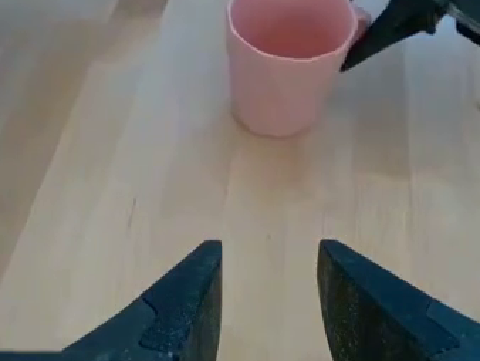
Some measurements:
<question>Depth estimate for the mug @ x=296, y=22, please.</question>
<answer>About 35.1 cm</answer>
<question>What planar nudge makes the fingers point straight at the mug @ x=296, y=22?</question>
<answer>4.3 cm to the right, 4.7 cm up</answer>
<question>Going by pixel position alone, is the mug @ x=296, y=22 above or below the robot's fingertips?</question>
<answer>Above</answer>
